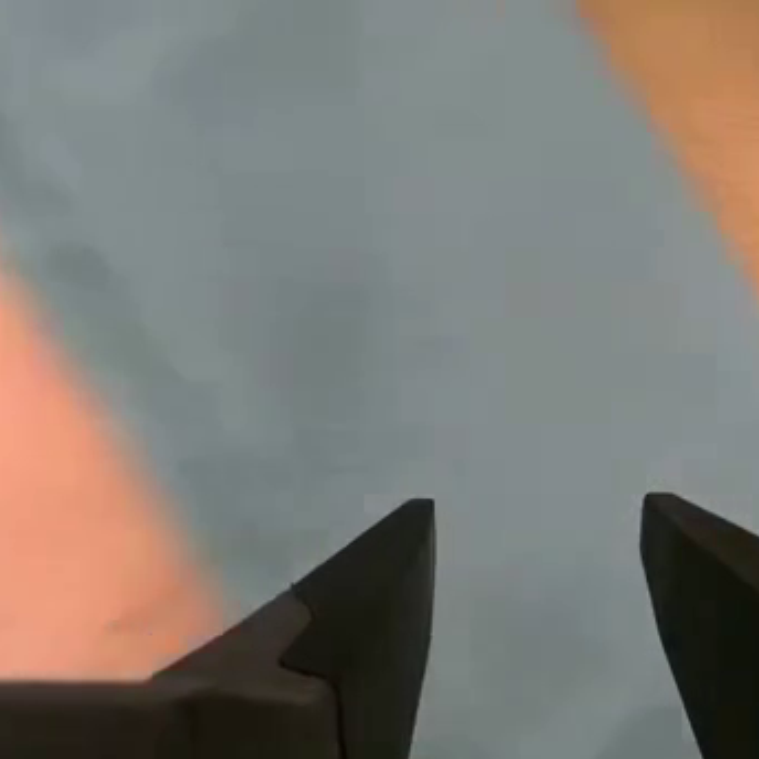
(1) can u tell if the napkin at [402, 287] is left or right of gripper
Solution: left
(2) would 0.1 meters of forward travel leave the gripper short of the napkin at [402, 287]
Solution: no
